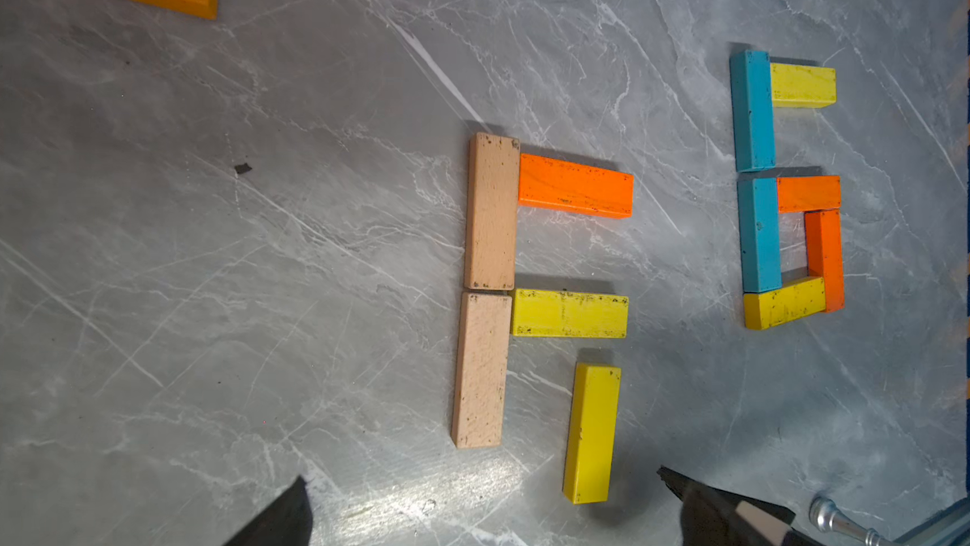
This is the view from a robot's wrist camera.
[request] How far does the hand have to reach forward to get level with the orange bar located at (804, 194)? Tell me briefly.
[reply] About 274 mm.
[request] Tell me how far into the scene the short yellow bar located at (804, 86) sits, measured from the camera. Tell me briefly.
[reply] Maybe 333 mm.
[request] In the tool frame, what's the up/down move from the current aim to the orange bar located at (804, 194)? Answer in a sentence.
[reply] Moving 6 mm up aligns it.
[request] What lateral offset separates the orange block located at (558, 185) from the gripper's fingertips? Tell me briefly.
[reply] 39 mm to the right or so.
[request] What's the along-axis gap between the gripper tips and the orange block located at (558, 185)? Answer in a sentence.
[reply] The orange block located at (558, 185) is 188 mm ahead.
[request] Which way is the short yellow bar located at (804, 86) from the fingertips, left or right, and how far? Tell me briefly.
[reply] Around 268 mm to the right.
[request] Looking at the gripper, is the yellow block located at (592, 426) off to its left or its right? Tell me briefly.
[reply] Hmm, right.
[request] Relative to the gripper, how far over to the left or right is the orange bar located at (804, 194)? Answer in a sentence.
[reply] It's 271 mm to the right.
